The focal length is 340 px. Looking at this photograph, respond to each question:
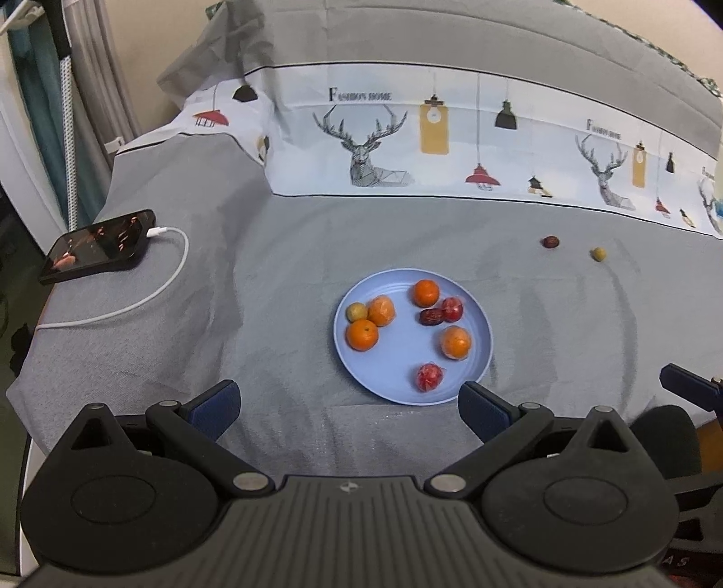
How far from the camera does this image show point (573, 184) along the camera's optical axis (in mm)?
643

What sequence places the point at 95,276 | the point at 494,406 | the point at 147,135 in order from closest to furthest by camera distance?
1. the point at 494,406
2. the point at 95,276
3. the point at 147,135

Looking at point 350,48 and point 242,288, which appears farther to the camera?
point 350,48

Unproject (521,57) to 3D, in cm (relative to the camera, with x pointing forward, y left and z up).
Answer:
(51.5, -36.7, 53.0)

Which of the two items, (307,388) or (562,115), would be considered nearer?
(307,388)

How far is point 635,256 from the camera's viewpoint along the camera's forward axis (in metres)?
0.518

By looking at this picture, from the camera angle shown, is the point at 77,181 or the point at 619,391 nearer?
the point at 619,391

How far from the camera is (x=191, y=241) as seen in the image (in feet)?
1.103

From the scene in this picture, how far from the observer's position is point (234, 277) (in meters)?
0.441

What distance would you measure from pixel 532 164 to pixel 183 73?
83.7 cm

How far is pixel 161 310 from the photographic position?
0.280 meters

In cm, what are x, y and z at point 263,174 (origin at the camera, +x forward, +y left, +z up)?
(53.2, 15.1, 21.8)

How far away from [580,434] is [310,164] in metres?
0.661

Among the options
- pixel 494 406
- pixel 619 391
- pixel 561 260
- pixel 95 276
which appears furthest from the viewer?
pixel 561 260

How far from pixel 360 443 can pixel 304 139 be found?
1.911ft

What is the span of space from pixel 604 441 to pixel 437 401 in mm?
292

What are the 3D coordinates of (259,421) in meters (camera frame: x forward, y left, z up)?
(0.350, 0.104, -0.134)

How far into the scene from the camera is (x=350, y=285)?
0.475 m

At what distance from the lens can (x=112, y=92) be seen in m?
0.618

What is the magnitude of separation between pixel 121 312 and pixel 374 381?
0.920 ft

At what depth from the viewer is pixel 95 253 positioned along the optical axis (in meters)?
0.275

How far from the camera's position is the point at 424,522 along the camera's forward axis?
4.9 cm

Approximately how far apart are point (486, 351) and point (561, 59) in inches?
27.34
